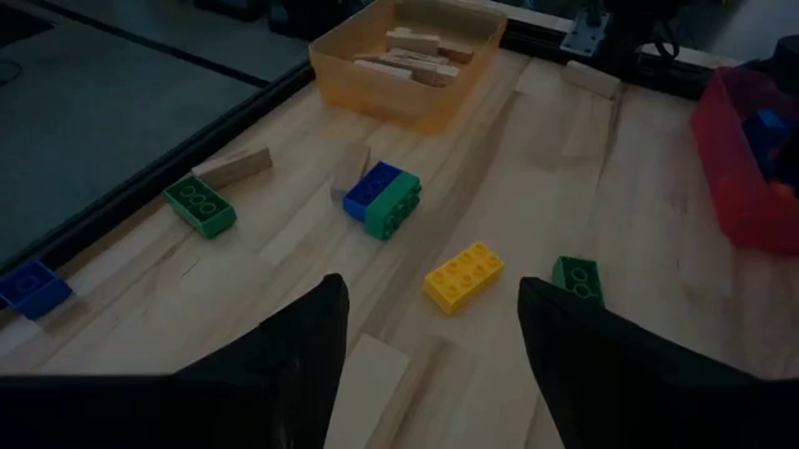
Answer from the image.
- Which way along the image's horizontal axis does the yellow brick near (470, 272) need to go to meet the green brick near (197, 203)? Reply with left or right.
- Left
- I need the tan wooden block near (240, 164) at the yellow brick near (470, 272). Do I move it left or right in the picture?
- Right
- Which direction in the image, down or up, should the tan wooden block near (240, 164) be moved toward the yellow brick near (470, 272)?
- Down
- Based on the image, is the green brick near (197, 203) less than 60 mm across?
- Yes
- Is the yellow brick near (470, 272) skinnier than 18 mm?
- No
